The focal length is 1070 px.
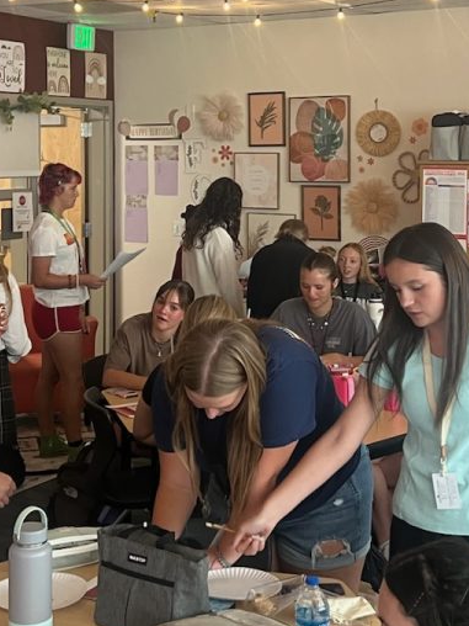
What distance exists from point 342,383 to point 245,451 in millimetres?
1897

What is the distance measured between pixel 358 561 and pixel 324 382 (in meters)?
0.50

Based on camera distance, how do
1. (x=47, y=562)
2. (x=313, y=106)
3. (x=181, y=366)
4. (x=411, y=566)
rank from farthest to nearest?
1. (x=313, y=106)
2. (x=181, y=366)
3. (x=47, y=562)
4. (x=411, y=566)

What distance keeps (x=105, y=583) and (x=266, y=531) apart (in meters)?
0.51

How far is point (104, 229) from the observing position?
376 inches

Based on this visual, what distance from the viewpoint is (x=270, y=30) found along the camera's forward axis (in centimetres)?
879

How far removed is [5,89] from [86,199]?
149cm

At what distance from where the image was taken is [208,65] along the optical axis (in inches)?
358

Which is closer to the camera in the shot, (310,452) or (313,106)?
(310,452)

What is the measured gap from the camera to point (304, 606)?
2319mm

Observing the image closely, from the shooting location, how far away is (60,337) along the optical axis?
22.3ft

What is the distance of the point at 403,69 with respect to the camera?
8.37 metres

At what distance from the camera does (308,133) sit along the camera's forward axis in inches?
345

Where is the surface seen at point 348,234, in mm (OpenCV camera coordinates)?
(926, -638, 8703)

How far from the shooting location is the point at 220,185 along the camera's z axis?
22.9 ft

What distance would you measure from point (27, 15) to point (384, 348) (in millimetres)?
6224

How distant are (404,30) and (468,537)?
20.1 ft

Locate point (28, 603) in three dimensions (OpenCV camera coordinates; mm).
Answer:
(-454, 631, 2454)

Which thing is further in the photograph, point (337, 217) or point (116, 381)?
point (337, 217)

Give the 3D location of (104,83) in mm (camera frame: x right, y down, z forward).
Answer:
(-1166, -2048, 9406)

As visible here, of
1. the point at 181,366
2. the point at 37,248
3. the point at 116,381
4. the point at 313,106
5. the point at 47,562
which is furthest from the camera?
the point at 313,106

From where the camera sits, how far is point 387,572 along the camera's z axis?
1.86 m

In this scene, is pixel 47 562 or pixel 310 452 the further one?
pixel 310 452
